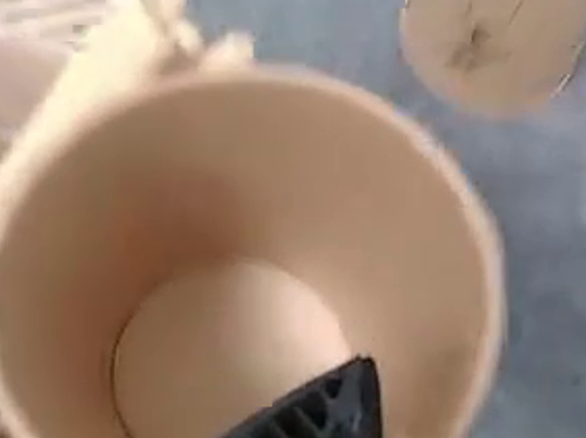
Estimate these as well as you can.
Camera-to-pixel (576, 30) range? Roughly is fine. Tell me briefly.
It's about 330mm away.
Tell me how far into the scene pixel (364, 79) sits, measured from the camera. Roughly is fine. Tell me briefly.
Close to 355mm.
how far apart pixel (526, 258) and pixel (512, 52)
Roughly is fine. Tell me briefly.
I'd say 76mm.
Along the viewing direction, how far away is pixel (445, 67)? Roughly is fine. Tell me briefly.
353mm.
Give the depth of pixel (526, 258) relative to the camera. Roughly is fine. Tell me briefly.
342mm or so.
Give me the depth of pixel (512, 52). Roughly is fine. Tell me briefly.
338mm or so.
